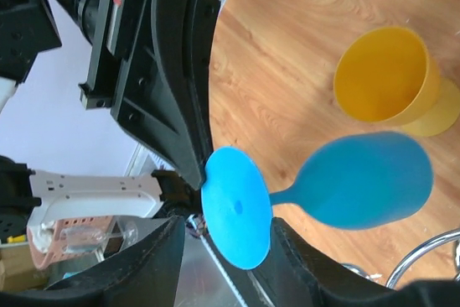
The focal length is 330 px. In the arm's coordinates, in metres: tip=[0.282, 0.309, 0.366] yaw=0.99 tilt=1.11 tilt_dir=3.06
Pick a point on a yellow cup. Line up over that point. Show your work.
Yellow cup: at (385, 75)
Going straight down, the gripper lands at: (338, 215)
Offset right in the picture ≈ -0.015 m (measured parallel to the ground, though from here the point appears right of the landing spot)
Offset up in the picture ≈ 0.141 m
Picture right, in the arm's axes = (cos(yaw), sin(yaw)) = (cos(0.99), sin(0.99)) = (0.549, 0.836)
Picture up, in the arm's axes = (-sin(yaw), cos(yaw)) = (-0.836, 0.549)
Move = offset right * picture right + offset up * picture up = -0.015 * (0.549, 0.836) + 0.141 * (-0.836, 0.549) = (-0.126, 0.065) m
Goal = tip + move = (0.282, 0.309) + (-0.126, 0.065) = (0.156, 0.374) m
Length of the move = sqrt((-0.126)^2 + 0.065^2) = 0.142 m
Already lined up (within 0.02 m)? 0.142 >= 0.02, so no
